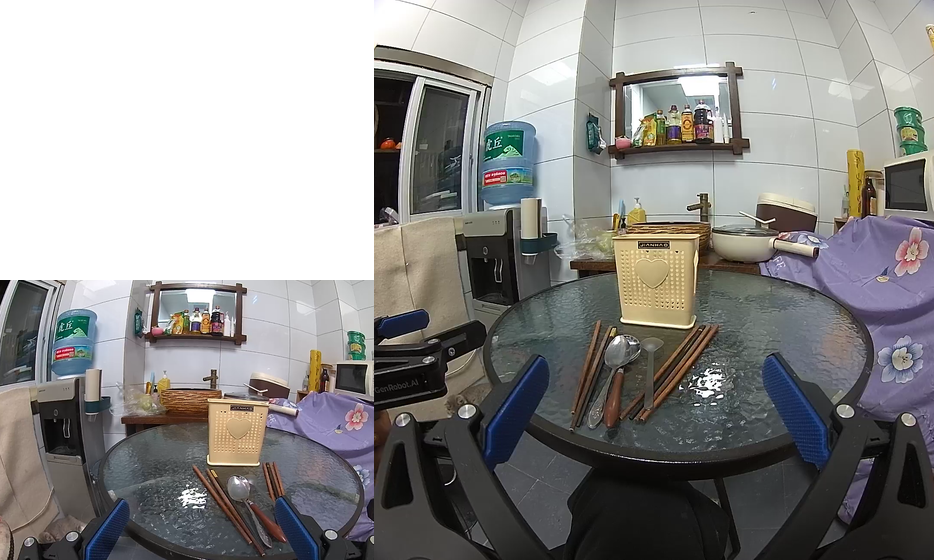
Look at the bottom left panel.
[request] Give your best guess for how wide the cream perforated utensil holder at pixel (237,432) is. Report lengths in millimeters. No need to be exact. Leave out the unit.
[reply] 133
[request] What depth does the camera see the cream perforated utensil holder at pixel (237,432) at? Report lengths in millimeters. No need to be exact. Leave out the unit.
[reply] 413
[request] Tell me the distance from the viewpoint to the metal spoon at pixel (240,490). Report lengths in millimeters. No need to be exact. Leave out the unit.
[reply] 312
